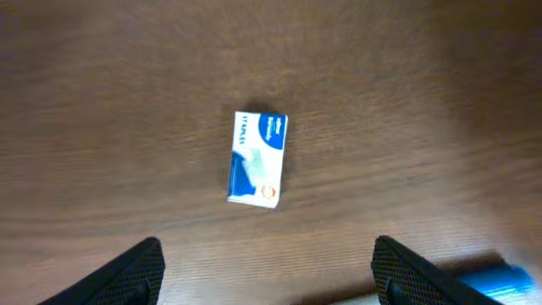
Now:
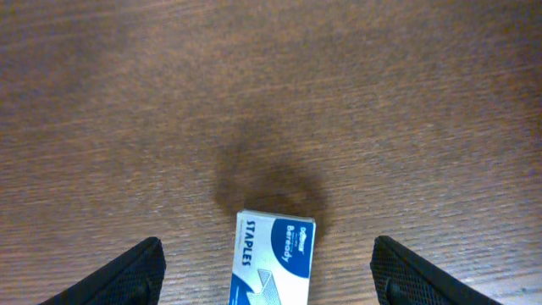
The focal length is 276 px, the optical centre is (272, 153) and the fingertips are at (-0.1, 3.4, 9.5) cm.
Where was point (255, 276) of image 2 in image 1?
[247, 151]
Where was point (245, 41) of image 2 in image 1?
out of view
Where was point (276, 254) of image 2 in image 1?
[261, 135]
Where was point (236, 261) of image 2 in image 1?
[235, 142]
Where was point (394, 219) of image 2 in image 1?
[342, 119]
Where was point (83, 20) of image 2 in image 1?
out of view
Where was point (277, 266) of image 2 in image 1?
[262, 143]
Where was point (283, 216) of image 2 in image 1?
[266, 113]
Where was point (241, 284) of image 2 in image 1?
[238, 156]
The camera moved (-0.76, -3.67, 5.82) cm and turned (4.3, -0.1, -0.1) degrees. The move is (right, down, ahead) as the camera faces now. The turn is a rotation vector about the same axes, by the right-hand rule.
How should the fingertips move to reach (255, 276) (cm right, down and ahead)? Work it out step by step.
Match in image 1: (247, 151)
Lens distortion: small
Corrected for the turn = (247, 151) rotated by (-4.3, 0.1, 0.1) degrees = (247, 172)
Shift in y = 172 − 276 = -104 px
Pixels from centre = 172 − 153 = 19 px
Depth = (focal length × move down − pixels from centre × move ahead) / shift = (276 × (-3.67) − 19 × 5.82) / (-104) = (-1012.92 − 110.58) / (-104) = -1123.5 / (-104) = 10.8 cm
Right of the camera = (x − centre x) × depth / focal length = (255 − 272) × 10.8 / 276 = -0.7 cm
Down from the camera = (y − centre y) × depth / focal length = (276 − 153) × 10.8 / 276 = 4.8 cm
Offset = (right, down, depth) − fingertips = (-0.7, 4.8, 10.8) − (-0.1, 3.4, 9.5) = (-0.6, 1.4, 1.3) cm
Between the fingers? no
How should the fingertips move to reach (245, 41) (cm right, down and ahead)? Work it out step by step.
Match in image 1: out of view, so can't triangulate
Depth ≈ 13.2 cm
Right of the camera = (x − centre x) × depth / focal length = (245 − 272) × 13.2 / 276 = -1.3 cm
Down from the camera = (y − centre y) × depth / focal length = (41 − 153) × 13.2 / 276 = -5.4 cm
Offset = (right, down, depth) − fingertips = (-1.3, -5.4, 13.2) − (-0.1, 3.4, 9.5) = (-1.2, -8.8, 3.7) cm
Between the fingers? no
